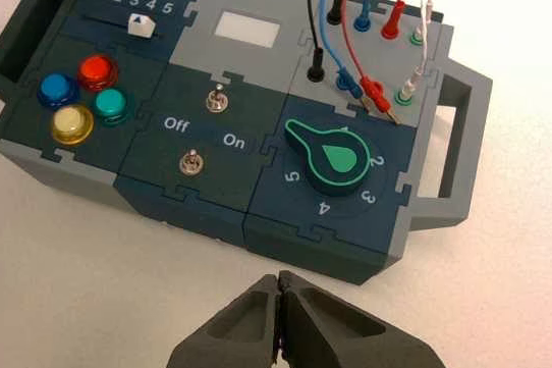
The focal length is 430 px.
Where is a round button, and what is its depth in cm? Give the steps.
Position in the image: (96, 71)
Opposite edges: (78, 72), (116, 72)
Size in the image = 116 − 78 = 38 px
Physical size ≈ 2.8 cm
Distance = focal length × physical size ÷ size in the image = 430 × 2.8 ÷ 38 = 31.7 cm
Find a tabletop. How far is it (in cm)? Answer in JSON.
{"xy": [79, 304], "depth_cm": 37.2}
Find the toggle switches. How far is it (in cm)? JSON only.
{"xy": [218, 101], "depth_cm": 32.8}
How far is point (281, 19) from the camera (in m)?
0.350
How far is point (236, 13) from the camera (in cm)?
35.4
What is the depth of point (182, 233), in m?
0.387
